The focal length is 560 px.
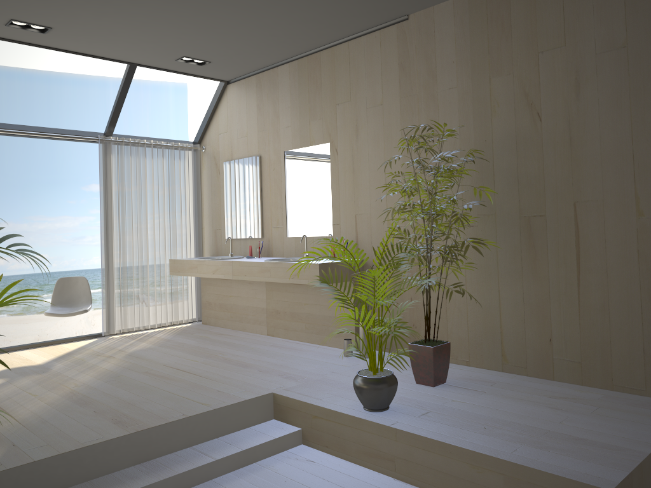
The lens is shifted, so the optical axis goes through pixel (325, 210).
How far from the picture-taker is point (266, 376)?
13.3ft

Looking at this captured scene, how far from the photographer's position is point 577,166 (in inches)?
141

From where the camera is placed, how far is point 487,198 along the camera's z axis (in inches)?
159

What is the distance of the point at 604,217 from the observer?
3472 millimetres

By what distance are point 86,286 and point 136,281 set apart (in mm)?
697

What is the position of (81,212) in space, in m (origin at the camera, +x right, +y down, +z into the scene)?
(-6.63, 0.06, 15.26)

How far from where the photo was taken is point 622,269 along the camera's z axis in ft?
11.2

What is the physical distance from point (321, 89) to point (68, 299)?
10.3 feet

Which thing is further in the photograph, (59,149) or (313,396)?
(59,149)

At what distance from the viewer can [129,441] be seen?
2966mm

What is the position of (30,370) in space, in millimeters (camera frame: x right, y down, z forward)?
(-2364, 1280, 4505)

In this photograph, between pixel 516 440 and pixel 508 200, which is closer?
pixel 516 440

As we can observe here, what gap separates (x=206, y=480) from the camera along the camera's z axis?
2.97 m

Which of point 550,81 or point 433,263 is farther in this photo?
point 433,263

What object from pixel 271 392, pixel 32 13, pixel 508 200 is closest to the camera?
pixel 271 392

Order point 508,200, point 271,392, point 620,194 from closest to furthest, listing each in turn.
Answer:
point 620,194 → point 271,392 → point 508,200

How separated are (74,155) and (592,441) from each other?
15174 millimetres

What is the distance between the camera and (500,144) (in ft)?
13.0

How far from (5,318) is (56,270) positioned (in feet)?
5.43

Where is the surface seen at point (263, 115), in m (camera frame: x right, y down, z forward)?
(-0.65, -1.00, 5.90)

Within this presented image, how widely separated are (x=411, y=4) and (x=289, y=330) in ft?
10.2

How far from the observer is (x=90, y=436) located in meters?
2.96

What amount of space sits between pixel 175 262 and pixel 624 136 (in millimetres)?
4525
